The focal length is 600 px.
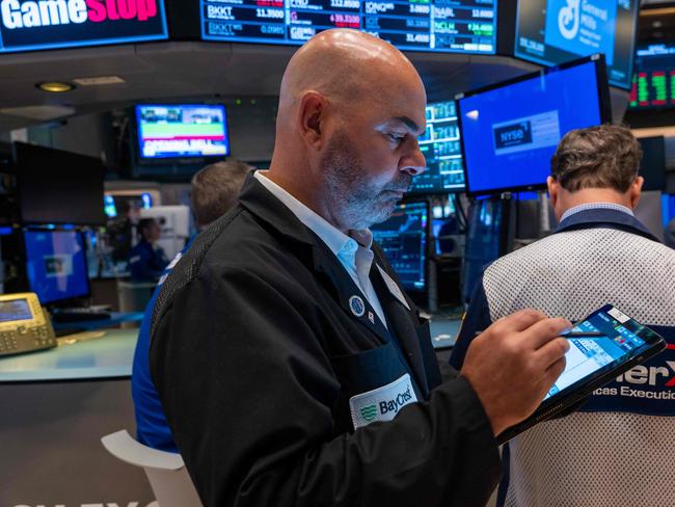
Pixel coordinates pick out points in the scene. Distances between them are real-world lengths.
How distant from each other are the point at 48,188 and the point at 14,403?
4.51 ft

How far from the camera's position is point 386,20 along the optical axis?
9.33 ft

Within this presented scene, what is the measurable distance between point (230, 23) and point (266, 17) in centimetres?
17

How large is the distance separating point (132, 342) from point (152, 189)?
814cm

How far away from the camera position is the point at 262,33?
2.64 metres

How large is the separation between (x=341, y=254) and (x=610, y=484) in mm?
920

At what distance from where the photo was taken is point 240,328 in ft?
2.21

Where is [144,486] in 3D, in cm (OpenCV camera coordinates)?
(-74, 90, 230)

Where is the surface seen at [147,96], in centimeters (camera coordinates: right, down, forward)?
(-112, -93, 353)

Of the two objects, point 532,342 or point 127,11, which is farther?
point 127,11

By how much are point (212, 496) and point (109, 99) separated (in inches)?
127

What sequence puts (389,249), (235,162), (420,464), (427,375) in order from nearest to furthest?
1. (420,464)
2. (427,375)
3. (235,162)
4. (389,249)

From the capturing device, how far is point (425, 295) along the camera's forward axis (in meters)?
2.94

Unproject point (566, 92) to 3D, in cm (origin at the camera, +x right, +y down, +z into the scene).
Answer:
(79, -55, 206)

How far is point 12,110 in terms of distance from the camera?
3801 mm

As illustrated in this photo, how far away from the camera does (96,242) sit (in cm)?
803

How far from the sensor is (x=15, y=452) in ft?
7.65

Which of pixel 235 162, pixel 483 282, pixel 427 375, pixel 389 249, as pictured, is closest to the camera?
pixel 427 375

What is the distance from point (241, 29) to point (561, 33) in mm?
1758

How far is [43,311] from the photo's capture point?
9.16 ft

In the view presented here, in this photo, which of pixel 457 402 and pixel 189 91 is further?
pixel 189 91

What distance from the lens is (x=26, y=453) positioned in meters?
2.33
